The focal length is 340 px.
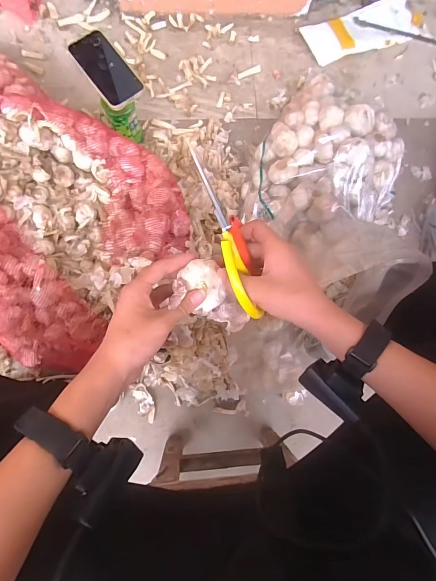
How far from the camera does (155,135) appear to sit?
79.9cm

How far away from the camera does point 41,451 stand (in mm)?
276

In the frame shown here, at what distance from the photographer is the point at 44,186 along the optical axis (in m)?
0.705

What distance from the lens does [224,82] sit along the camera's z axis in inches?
34.40

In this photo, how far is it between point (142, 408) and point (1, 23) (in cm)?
99.7

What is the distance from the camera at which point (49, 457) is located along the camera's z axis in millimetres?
276

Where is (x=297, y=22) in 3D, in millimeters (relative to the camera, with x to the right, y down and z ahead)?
(216, -728, 919)

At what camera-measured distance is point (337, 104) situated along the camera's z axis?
2.443ft

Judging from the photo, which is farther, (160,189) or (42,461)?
(160,189)

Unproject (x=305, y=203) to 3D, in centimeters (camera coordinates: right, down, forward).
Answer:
(17.6, -17.6, 68.5)

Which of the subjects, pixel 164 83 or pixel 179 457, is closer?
pixel 179 457

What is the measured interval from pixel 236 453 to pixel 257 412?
0.162 metres

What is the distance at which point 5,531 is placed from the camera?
24.6cm

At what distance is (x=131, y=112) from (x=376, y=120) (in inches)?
20.50

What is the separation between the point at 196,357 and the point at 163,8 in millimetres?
898

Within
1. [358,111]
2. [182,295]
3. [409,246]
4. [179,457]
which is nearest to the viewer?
[182,295]

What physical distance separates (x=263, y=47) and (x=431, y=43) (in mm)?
476

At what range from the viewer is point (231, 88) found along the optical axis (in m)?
0.873

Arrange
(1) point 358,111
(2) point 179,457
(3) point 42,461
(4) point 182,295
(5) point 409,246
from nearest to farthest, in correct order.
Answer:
(3) point 42,461
(4) point 182,295
(2) point 179,457
(1) point 358,111
(5) point 409,246

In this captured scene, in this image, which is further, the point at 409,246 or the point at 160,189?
the point at 409,246

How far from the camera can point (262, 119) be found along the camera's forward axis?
34.87 inches

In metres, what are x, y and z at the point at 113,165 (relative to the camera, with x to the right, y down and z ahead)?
(-0.212, -0.253, 0.686)

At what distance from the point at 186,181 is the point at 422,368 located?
2.056 feet
